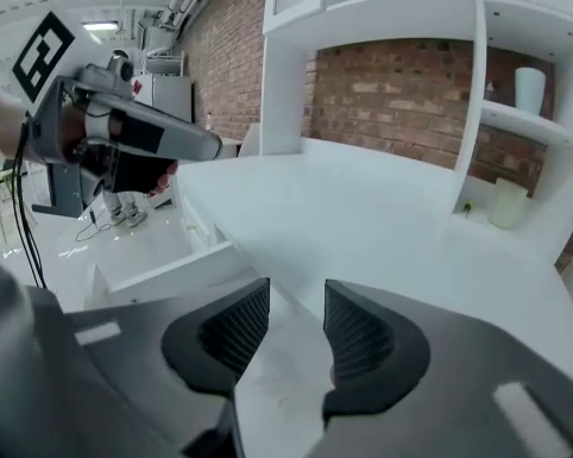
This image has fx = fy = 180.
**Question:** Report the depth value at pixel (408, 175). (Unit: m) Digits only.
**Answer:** 0.525

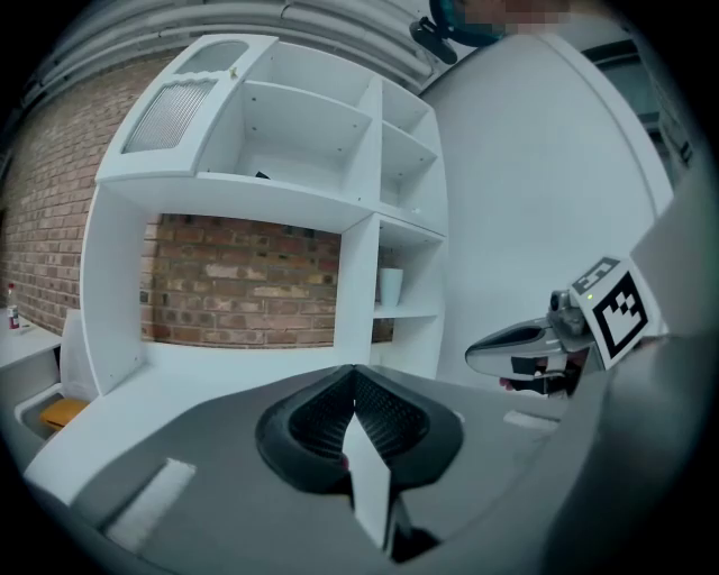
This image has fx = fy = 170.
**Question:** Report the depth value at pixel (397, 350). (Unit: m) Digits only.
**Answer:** 0.690

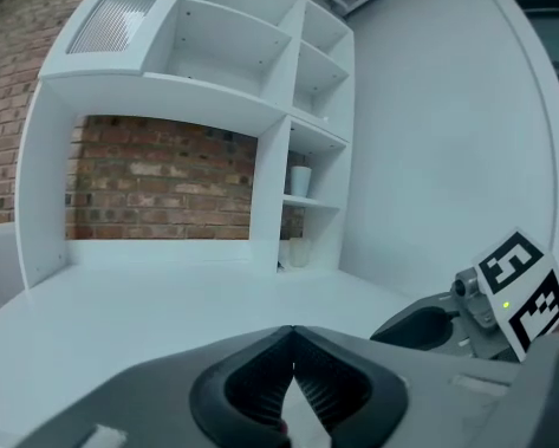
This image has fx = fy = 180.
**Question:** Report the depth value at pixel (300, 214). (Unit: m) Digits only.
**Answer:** 0.938

